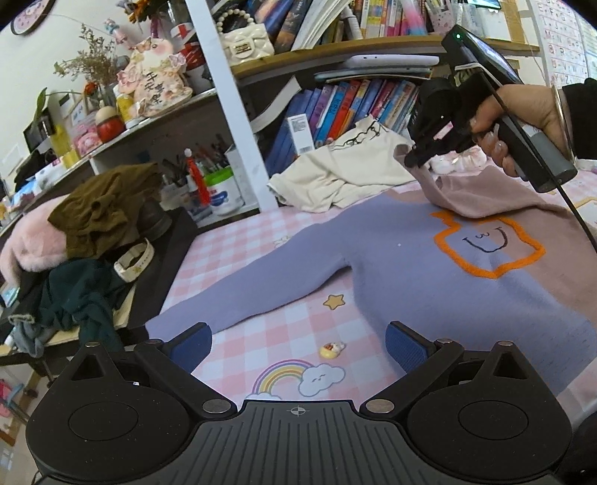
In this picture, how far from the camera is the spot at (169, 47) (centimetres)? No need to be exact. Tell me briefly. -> Relative to the camera, the spot at (169, 47) sits at a depth of 41 centimeters.
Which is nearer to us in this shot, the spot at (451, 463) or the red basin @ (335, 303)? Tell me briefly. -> The camera can't see the red basin from here.
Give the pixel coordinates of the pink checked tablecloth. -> (269, 336)
